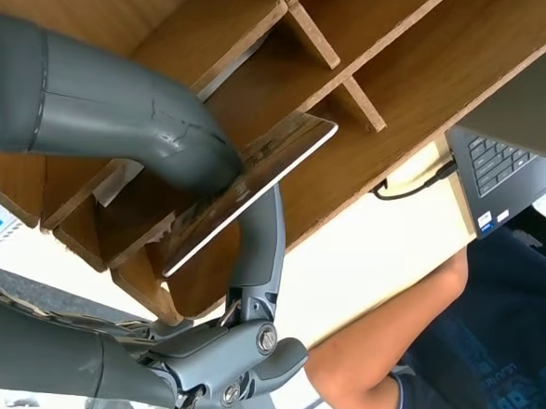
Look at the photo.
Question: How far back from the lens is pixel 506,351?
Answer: 0.549 meters

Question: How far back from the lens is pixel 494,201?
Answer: 0.448 meters

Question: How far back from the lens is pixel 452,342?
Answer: 0.569 meters

